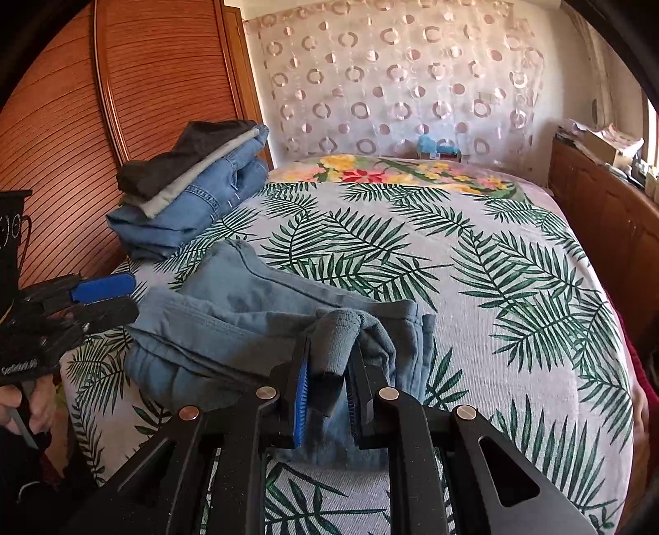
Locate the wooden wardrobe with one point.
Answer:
(123,102)

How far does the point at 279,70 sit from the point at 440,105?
1.36 metres

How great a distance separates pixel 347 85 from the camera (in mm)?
1577

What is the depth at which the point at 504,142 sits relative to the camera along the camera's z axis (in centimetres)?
138.8

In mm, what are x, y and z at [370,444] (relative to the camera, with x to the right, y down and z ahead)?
(13, 50, 66)

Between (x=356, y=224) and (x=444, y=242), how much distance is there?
10.6cm

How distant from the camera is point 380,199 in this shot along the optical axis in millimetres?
342

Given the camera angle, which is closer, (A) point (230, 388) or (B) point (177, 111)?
(A) point (230, 388)

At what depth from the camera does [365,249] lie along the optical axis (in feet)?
0.85

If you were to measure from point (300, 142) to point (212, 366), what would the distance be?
2.35 metres

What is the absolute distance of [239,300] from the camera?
8.12 inches

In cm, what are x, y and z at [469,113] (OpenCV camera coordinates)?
(107.2, -126.1, 138.7)

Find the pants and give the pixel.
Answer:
[230,312]

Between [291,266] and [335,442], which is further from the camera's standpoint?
[291,266]

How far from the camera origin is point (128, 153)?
619mm

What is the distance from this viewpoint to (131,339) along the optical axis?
206 mm

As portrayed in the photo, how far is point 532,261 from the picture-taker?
21.1 centimetres

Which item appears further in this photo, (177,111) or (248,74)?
(248,74)

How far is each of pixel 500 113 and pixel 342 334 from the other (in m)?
2.14
